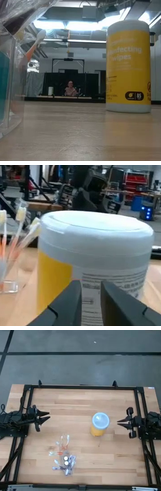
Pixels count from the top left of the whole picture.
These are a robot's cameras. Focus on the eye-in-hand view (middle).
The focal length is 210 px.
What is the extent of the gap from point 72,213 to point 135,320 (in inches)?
6.14

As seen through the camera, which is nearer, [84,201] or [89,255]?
[89,255]

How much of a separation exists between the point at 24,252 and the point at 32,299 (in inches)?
11.51

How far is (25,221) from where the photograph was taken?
47.8 centimetres

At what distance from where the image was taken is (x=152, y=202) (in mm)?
5951

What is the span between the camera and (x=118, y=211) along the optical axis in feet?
2.028

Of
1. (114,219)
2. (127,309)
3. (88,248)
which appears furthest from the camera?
(114,219)

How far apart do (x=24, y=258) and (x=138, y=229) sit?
52.8cm

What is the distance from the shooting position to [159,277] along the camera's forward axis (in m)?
0.613

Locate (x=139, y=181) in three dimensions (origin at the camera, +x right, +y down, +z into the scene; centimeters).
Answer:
(153.6, -167.1, 561.6)

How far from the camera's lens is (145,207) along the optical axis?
19.334ft

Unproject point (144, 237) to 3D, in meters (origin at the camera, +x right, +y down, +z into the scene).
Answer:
(0.051, -0.007, 0.170)

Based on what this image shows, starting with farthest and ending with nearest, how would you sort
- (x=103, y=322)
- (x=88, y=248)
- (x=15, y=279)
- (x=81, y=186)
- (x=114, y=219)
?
(x=81, y=186), (x=15, y=279), (x=114, y=219), (x=88, y=248), (x=103, y=322)

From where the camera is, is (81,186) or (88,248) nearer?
(88,248)

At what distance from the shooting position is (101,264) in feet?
0.514

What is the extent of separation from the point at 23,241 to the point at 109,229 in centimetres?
29.9

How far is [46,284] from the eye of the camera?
0.591ft

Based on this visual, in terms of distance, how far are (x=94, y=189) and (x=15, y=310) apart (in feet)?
1.251

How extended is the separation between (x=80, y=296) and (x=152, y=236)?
112mm

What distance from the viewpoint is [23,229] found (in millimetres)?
451

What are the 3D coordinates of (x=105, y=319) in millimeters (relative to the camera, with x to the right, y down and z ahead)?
(11, 34, 94)

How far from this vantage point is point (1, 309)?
39.2 centimetres

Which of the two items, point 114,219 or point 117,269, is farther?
point 114,219
